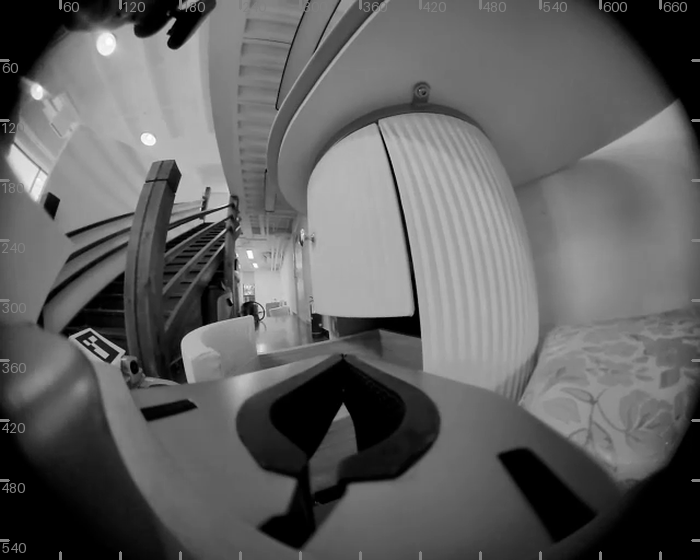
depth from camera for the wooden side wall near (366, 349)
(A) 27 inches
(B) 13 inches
B
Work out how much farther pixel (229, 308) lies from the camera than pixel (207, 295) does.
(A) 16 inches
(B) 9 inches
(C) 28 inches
A
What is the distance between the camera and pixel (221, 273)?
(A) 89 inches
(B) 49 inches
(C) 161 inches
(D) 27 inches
A
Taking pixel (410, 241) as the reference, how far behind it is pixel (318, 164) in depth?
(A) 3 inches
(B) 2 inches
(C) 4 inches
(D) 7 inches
A
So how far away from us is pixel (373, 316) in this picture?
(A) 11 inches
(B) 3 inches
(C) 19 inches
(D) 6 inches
D
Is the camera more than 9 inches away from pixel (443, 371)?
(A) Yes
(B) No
B
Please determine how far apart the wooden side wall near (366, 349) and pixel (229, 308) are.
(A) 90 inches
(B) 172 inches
A
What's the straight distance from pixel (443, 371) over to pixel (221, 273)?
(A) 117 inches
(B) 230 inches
A
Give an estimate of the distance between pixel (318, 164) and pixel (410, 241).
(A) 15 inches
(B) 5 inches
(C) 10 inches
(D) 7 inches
D
